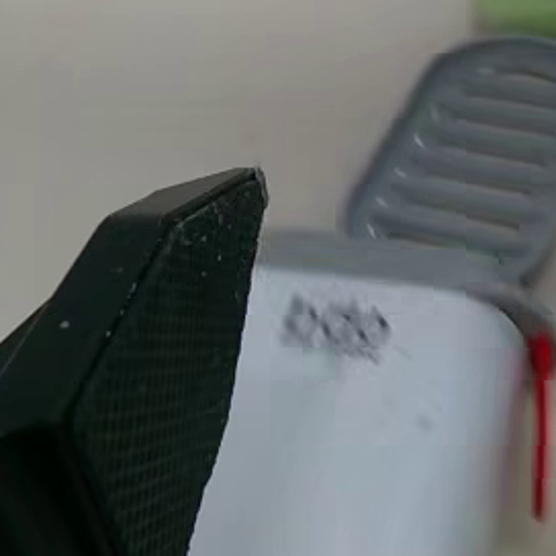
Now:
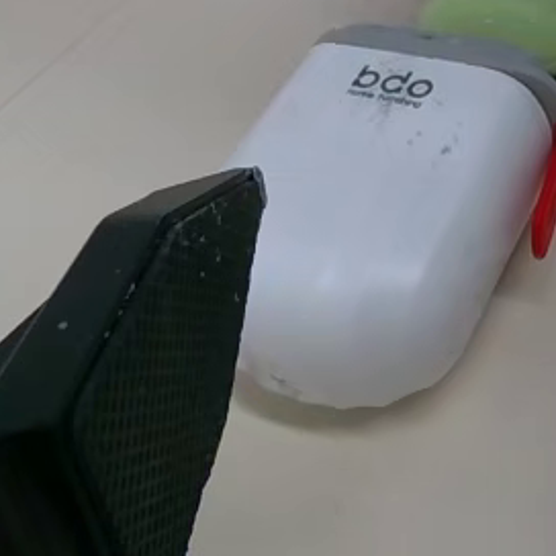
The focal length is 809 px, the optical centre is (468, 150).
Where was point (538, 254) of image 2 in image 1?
[538, 514]
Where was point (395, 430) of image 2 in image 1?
out of view
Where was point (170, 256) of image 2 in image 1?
on the gripper
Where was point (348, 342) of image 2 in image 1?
out of view
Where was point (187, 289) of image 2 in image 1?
on the gripper
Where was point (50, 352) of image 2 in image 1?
on the gripper
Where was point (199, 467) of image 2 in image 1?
on the gripper
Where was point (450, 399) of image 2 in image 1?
out of view
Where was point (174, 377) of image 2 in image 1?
on the gripper
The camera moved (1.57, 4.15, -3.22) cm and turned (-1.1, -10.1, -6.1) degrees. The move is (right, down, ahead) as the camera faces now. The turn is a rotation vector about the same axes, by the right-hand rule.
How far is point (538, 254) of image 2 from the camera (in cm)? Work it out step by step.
In image 1: (538, 514)
Lens distortion: small
Corrected for the turn = (538, 514) rotated by (1.1, 10.1, 6.1) degrees = (644, 518)
Parallax in y = 518 − 254 = 264 px
Pixels from centre = 518 − 150 = 368 px
Depth = (focal length × move down − pixels from centre × move ahead) ÷ parallax = (809 × 4.15 − 368 × (-3.22)) ÷ 264 = (3357.35 − (-1184.96)) ÷ 264 = 4542.31 ÷ 264 = 17.2 cm
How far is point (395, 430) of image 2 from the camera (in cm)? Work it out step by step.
In image 1: out of view, so can't triangulate
Depth by eye ≈ 16.4 cm
